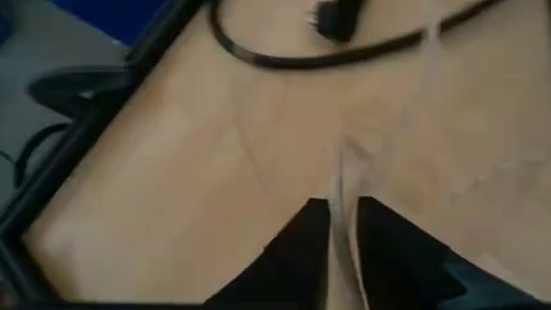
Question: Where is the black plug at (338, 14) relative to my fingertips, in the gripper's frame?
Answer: right: 18 millimetres, up: 40 millimetres, forward: 233 millimetres

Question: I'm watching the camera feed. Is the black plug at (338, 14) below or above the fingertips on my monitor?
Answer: above

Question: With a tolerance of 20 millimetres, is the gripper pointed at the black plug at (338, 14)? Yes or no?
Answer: no

